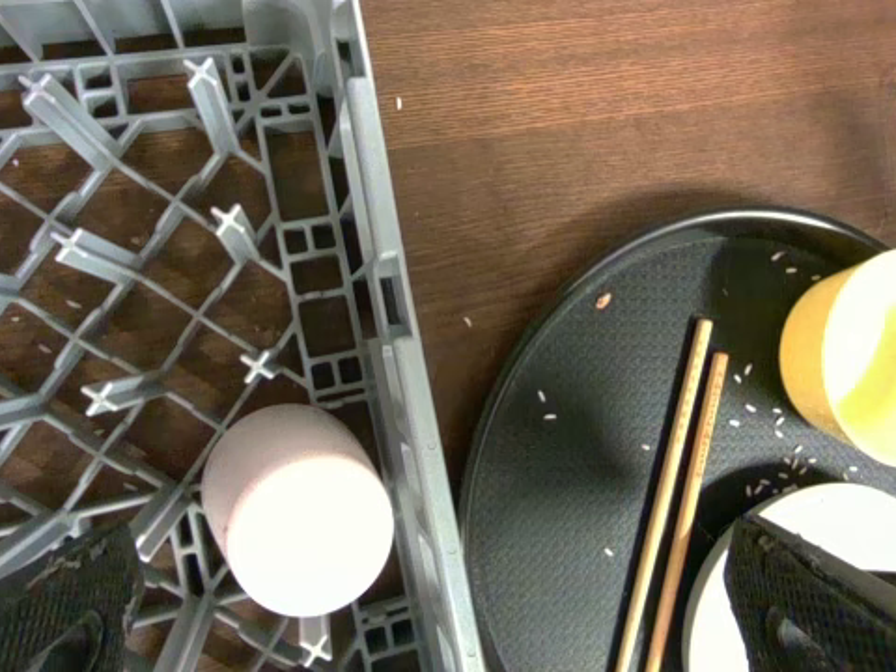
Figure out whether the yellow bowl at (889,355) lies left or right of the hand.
right
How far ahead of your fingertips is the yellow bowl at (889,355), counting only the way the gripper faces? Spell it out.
ten inches
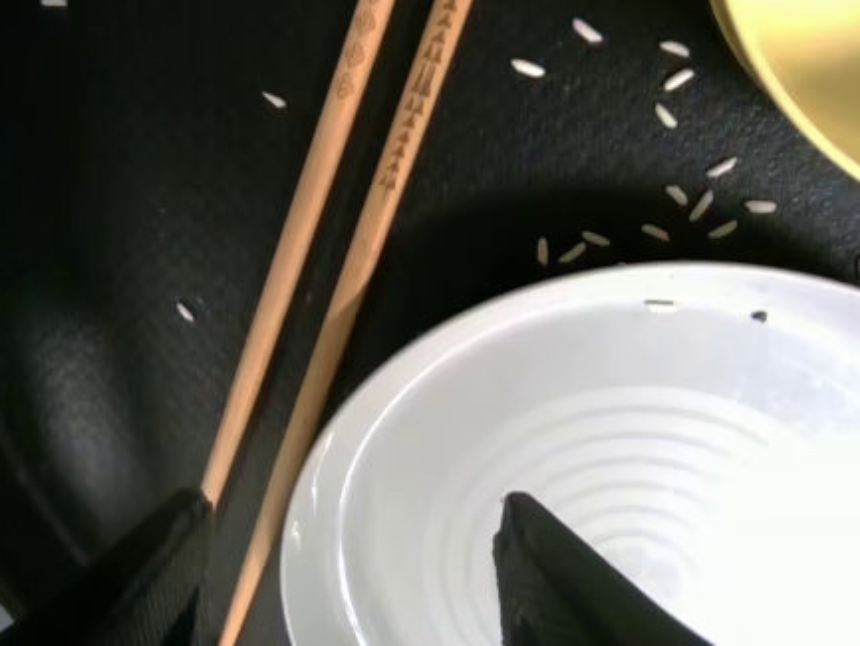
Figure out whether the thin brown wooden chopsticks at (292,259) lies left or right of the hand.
left
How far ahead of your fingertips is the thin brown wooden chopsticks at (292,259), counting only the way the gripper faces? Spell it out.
three inches
